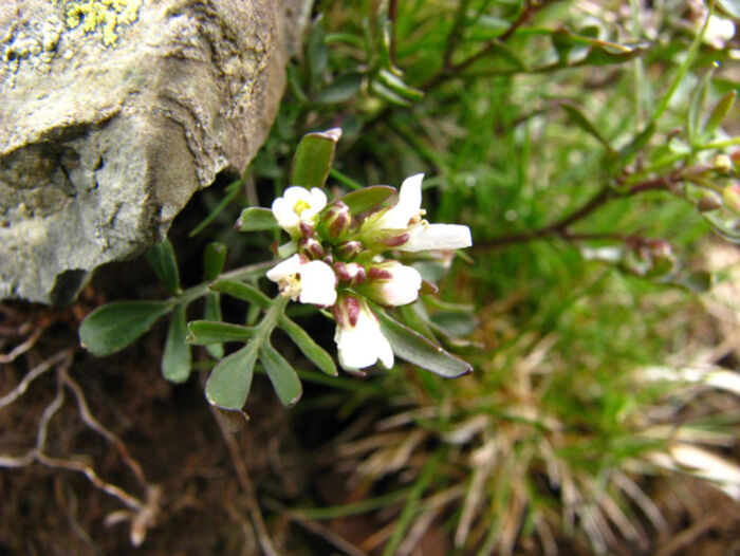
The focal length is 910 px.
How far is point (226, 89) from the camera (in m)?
0.069
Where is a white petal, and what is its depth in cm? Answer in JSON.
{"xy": [438, 238], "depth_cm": 6.8}
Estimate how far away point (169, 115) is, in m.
0.066
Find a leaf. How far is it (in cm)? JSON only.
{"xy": [420, 349], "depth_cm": 6.8}
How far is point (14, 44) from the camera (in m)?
0.066
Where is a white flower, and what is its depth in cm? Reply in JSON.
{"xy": [413, 225], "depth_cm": 6.7}
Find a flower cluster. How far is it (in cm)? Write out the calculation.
Location: (356, 262)
Edges: (325, 307), (420, 173)
Span in the image = √((420 - 325)² + (307 - 173)²) = 164 px
Real span ≈ 1.2 cm
Depth = focal length · real span / span in the image = 910 · 1.2 / 164 = 6.7 cm
